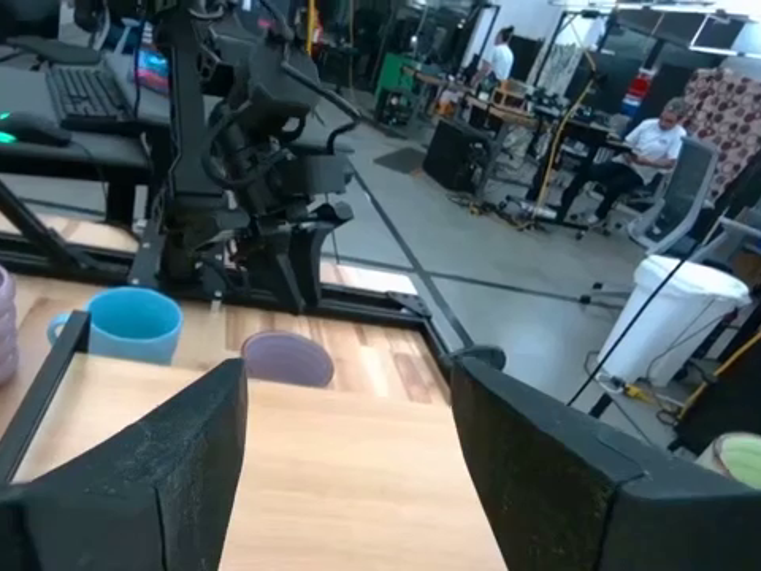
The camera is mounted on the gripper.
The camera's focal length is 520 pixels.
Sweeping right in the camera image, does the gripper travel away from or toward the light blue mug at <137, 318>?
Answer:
away from
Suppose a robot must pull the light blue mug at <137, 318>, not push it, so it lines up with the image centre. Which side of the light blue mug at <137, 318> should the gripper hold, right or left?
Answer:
right
